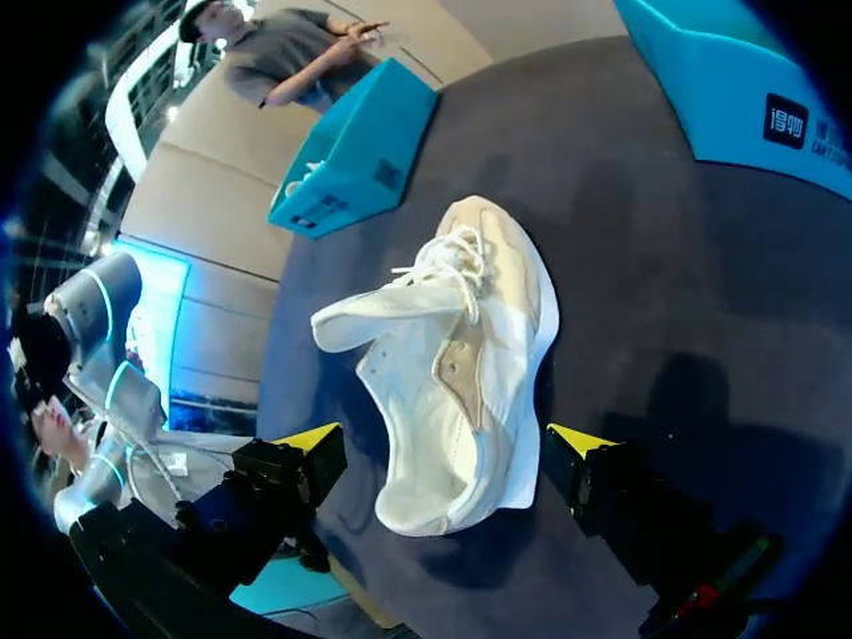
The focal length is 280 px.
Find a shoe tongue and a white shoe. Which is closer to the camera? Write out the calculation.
Shoe tongue: pixel (413, 305), depth ≈ 13.4 cm
White shoe: pixel (462, 329), depth ≈ 16.1 cm
Comparison: 13.4 < 16.1
Answer: shoe tongue
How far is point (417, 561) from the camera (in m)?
0.257
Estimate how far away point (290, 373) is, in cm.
58.0
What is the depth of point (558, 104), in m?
0.254
